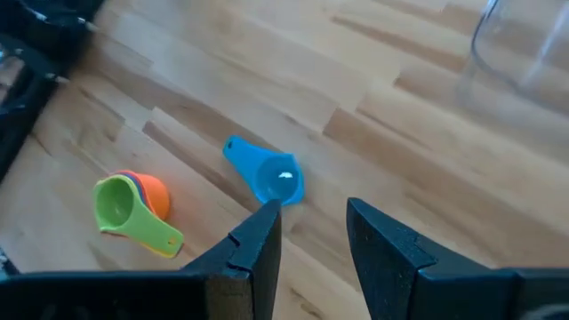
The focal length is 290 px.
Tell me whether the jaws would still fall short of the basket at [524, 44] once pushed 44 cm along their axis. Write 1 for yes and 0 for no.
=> 0
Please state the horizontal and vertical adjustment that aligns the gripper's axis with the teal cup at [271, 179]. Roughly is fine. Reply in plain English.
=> To line the gripper up with the teal cup at [271, 179] in its own frame, it should move 3 cm to the left and 9 cm down.
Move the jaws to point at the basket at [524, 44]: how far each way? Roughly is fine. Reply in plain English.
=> About 24 cm to the right and 6 cm up.
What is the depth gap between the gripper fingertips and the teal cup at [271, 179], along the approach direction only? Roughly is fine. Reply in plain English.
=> 22 cm.
